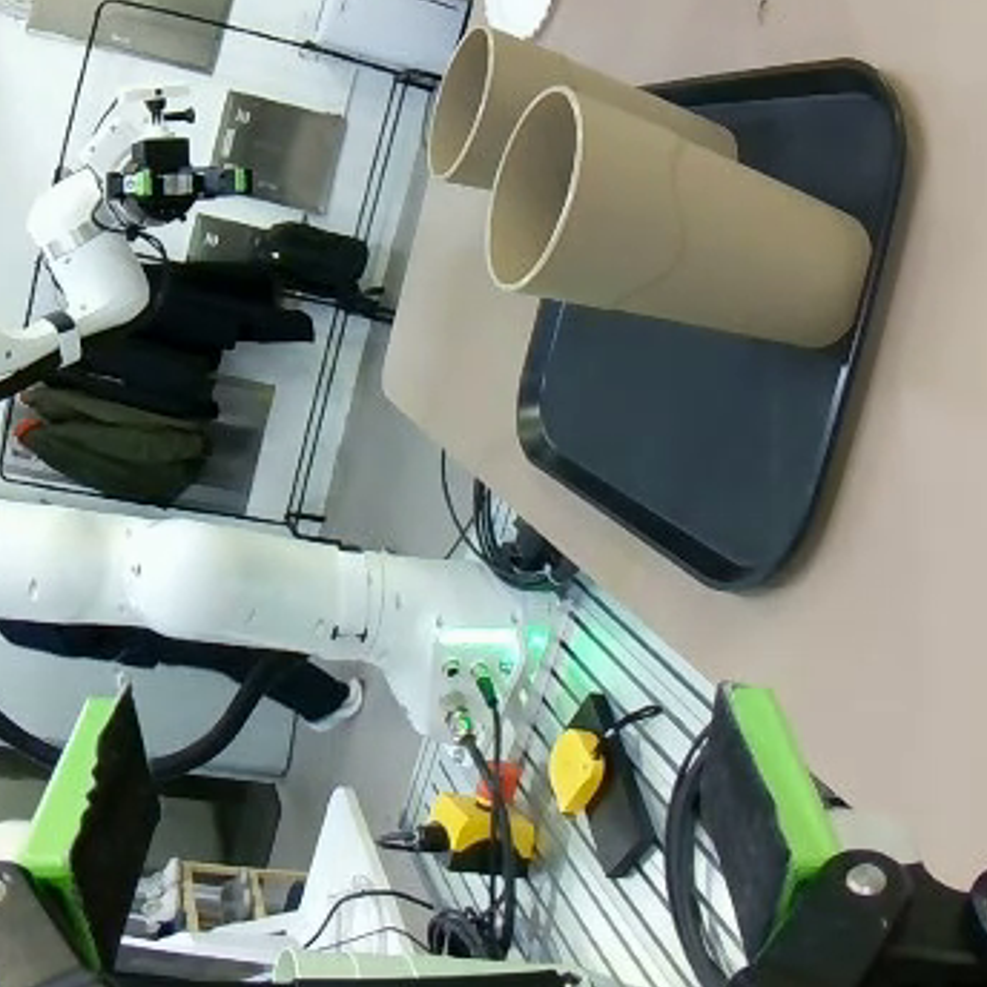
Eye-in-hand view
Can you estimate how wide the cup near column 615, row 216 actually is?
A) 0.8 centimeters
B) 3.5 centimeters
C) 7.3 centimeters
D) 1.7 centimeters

C

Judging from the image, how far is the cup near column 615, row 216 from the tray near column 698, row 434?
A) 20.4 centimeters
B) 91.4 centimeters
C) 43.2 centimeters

A

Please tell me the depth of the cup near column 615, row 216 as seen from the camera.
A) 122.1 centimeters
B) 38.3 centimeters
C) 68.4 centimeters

B

